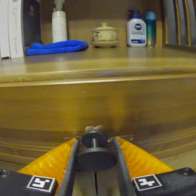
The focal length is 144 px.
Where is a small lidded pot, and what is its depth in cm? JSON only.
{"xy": [105, 34], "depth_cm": 36.6}
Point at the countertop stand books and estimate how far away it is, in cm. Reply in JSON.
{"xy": [16, 23], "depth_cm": 26.9}
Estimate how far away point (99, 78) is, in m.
0.129
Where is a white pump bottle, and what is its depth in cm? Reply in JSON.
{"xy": [59, 21], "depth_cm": 37.5}
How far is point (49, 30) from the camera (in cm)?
42.3
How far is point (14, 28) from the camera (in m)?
0.273
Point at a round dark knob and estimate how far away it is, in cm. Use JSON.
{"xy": [95, 151], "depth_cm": 10.6}
